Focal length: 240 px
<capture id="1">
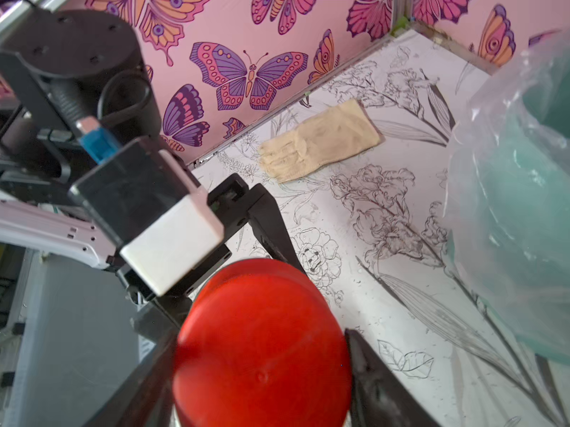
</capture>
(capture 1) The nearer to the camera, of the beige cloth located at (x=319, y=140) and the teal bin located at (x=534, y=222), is the teal bin.
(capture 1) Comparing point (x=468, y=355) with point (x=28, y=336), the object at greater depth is point (x=28, y=336).
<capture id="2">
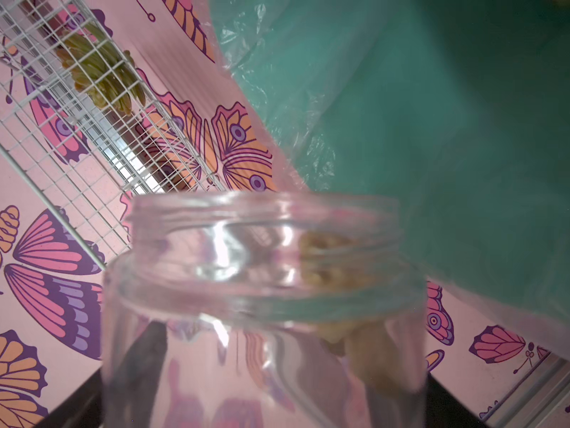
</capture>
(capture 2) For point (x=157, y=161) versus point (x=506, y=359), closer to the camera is point (x=157, y=161).
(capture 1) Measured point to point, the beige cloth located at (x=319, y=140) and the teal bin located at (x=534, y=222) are 16 in apart.
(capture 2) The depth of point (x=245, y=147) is 13 in.
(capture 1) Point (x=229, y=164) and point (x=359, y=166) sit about 12 in from each other.
